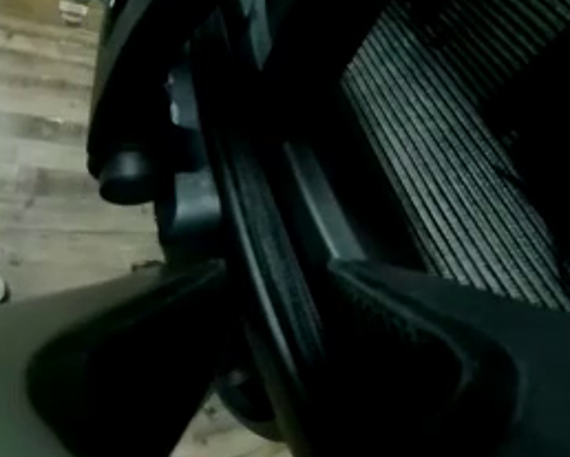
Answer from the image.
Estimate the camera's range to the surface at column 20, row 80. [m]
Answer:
0.920 m.
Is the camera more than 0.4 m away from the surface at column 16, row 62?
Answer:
Yes.
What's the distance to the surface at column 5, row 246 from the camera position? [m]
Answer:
0.788 m.
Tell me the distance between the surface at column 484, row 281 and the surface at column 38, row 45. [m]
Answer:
1.584 m.
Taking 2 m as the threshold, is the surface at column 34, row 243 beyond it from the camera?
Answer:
No.
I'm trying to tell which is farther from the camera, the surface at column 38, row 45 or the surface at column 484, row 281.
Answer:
The surface at column 38, row 45.
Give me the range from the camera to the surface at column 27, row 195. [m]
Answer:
0.858 m.
